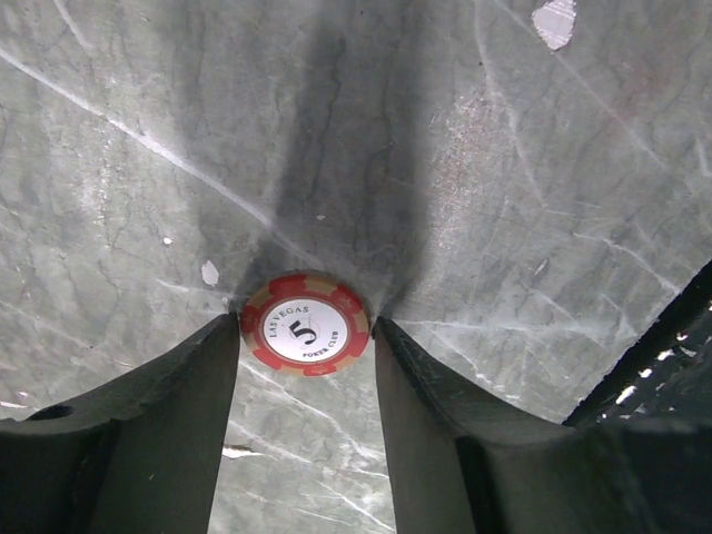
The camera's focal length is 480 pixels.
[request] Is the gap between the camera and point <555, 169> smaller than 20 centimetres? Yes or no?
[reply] yes
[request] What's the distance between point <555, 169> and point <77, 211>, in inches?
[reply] 5.0 inches
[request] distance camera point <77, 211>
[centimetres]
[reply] 12.7 centimetres
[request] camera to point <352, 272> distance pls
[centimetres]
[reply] 14.0 centimetres
